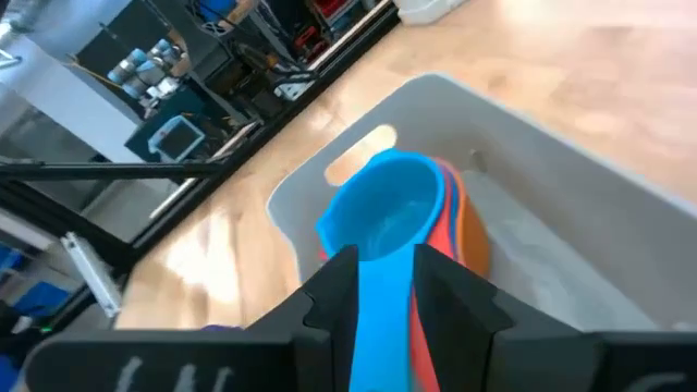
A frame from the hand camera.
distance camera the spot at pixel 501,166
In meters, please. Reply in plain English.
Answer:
Estimated at 0.206 meters.
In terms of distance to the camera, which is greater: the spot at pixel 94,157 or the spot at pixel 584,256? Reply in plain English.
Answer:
Farther: the spot at pixel 94,157
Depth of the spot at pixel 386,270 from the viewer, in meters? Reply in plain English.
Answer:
0.151 meters, roughly.
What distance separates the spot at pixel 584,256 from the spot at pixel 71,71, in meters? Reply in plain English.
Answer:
Roughly 4.902 meters.
